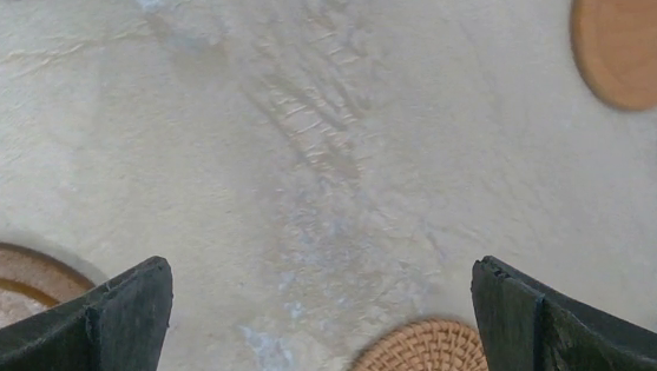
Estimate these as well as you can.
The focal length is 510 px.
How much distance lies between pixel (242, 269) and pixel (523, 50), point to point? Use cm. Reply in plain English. As the crow flies, pixel (242, 269) to pixel (523, 50) is 17.2 centimetres.
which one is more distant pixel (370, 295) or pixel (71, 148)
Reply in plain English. Of pixel (370, 295) and pixel (71, 148), the more remote from the camera is pixel (370, 295).
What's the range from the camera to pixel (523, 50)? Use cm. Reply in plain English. The distance between the lens and pixel (523, 50) is 25.6 centimetres.
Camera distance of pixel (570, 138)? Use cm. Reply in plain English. From the lens, pixel (570, 138) is about 27.2 centimetres away.
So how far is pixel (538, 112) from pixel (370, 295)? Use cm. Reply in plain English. The direct distance between pixel (538, 112) and pixel (370, 295) works out to 12.7 centimetres.
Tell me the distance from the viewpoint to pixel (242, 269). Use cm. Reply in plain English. Measured from the camera, pixel (242, 269) is 21.5 centimetres away.
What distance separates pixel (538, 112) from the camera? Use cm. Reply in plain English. Along the camera's viewing axis, pixel (538, 112) is 26.3 centimetres out.
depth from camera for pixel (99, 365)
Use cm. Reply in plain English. The photo places pixel (99, 365) at a depth of 10.0 centimetres.
